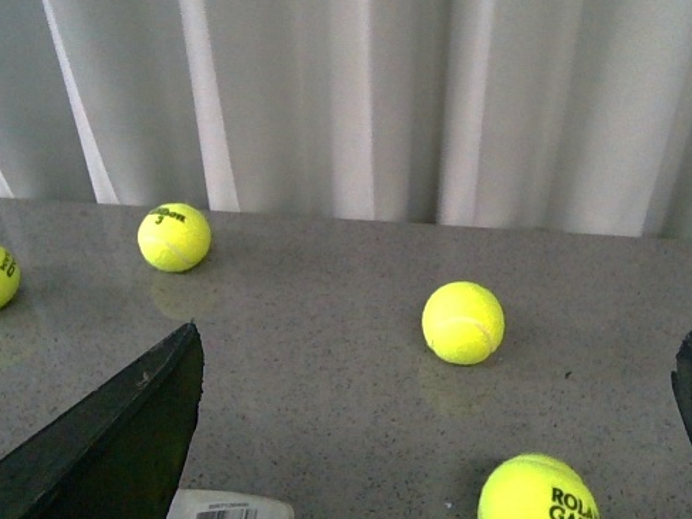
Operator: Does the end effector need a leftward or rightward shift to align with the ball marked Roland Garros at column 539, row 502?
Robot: right
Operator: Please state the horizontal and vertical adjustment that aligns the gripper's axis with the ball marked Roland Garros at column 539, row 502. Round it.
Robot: 0.07 meters to the right and 0.21 meters down
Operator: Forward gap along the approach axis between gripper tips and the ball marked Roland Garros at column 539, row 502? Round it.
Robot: 0.11 meters
